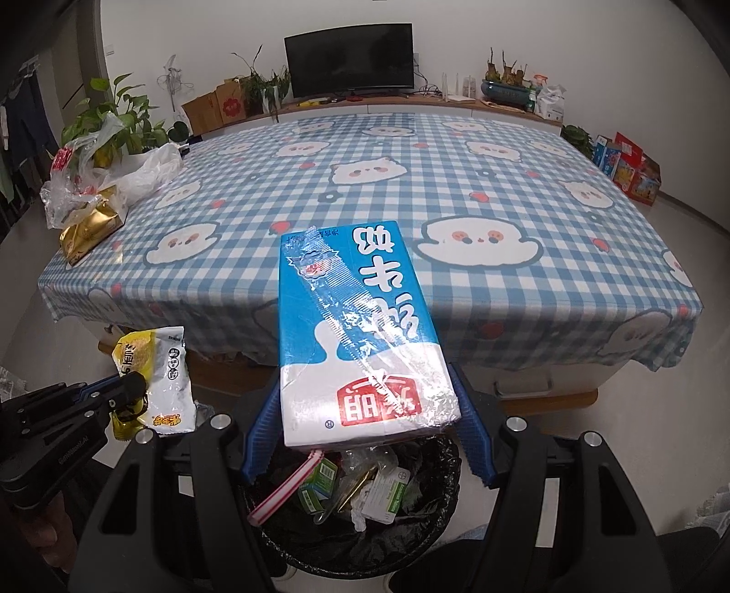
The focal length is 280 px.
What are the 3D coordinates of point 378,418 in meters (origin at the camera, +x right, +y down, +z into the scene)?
(0.002, 0.042, 0.091)

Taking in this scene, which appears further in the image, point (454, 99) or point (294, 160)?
point (454, 99)

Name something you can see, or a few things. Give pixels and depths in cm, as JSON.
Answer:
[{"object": "black-lined trash bin", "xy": [414, 524], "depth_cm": 28.8}, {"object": "blue-and-white milk carton", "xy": [361, 333], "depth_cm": 11.1}, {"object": "checked worktop", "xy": [456, 183], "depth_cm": 32.1}]

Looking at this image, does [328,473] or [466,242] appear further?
[328,473]

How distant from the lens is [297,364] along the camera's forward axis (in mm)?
103

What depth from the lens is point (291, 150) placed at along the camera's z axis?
1.466 feet

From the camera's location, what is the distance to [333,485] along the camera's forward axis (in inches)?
16.84

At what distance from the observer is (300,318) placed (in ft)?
0.377

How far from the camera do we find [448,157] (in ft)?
1.247

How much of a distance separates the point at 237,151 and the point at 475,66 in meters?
1.521

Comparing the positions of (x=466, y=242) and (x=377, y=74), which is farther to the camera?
(x=377, y=74)

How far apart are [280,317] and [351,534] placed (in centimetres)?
46.1

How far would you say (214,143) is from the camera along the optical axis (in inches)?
23.96

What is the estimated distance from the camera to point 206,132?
4.396 ft

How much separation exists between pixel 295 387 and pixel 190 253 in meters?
0.258

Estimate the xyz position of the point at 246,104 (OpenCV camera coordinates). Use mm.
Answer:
(-759, -1157, 1273)

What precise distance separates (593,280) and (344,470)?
0.492 meters

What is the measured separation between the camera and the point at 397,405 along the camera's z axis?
0.093 meters
